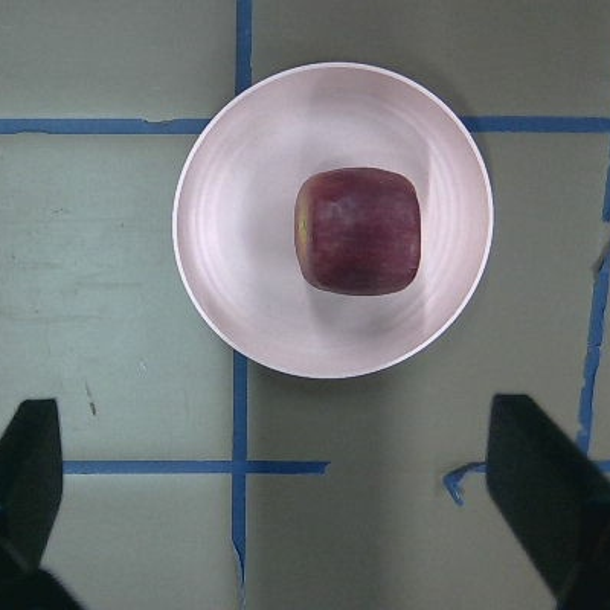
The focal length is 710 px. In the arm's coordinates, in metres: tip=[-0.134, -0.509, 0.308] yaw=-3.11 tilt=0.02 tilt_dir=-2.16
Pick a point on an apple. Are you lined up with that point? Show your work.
Apple: pixel (356, 214)
Going straight down, the gripper lands at: (243, 214)
Gap right in the picture ≈ 0.059 m
Gap up in the picture ≈ 0.009 m
Picture right, in the arm's axes = (cos(yaw), sin(yaw)) = (cos(-3.11), sin(-3.11)) = (-1.000, -0.032)
Picture up, in the arm's axes = (-sin(yaw), cos(yaw)) = (0.032, -1.000)
Move = gap right * picture right + gap up * picture up = 0.059 * (-1.000, -0.032) + 0.009 * (0.032, -1.000) = (-0.059, -0.011) m
Goal = tip + move = (-0.134, -0.509) + (-0.059, -0.011) = (-0.193, -0.520) m
Distance to move = sqrt((-0.059)^2 + (-0.011)^2) = 0.060 m
Lined up (within 0.02 m)? 0.060 >= 0.02, so no
